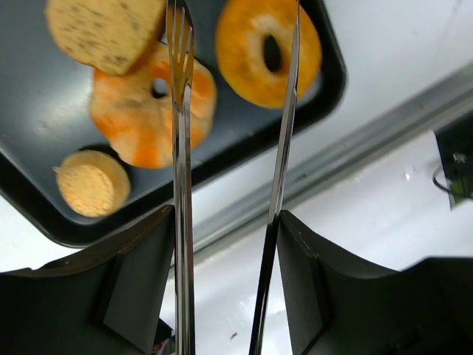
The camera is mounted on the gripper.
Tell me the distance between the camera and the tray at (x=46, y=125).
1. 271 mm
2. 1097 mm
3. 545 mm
1.

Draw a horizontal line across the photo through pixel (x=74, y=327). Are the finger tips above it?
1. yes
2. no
1.

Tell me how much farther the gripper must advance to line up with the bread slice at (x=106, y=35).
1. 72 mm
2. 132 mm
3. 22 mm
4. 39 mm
2.

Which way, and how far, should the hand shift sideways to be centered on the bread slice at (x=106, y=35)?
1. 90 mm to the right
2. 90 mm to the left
2.

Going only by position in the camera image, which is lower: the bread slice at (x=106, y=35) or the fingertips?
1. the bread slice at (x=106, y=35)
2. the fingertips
2.

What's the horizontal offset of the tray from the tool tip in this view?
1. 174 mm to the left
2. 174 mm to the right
1.

